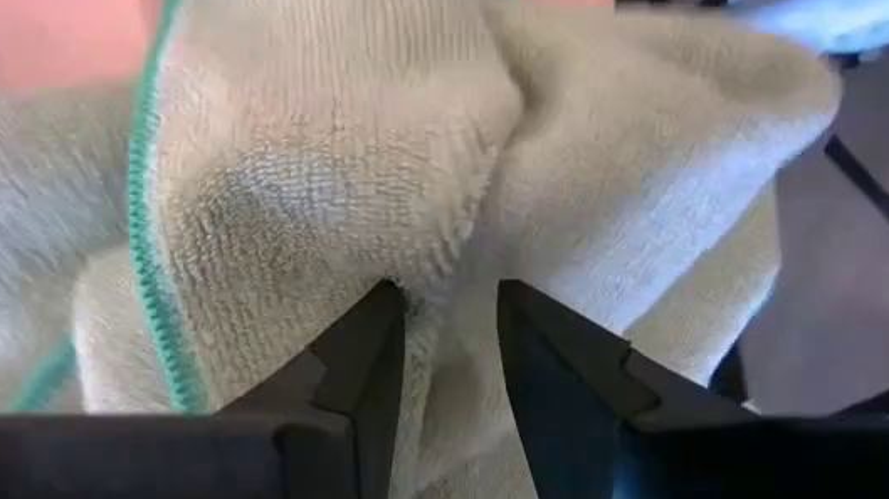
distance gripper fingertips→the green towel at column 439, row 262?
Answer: 1.4 centimeters
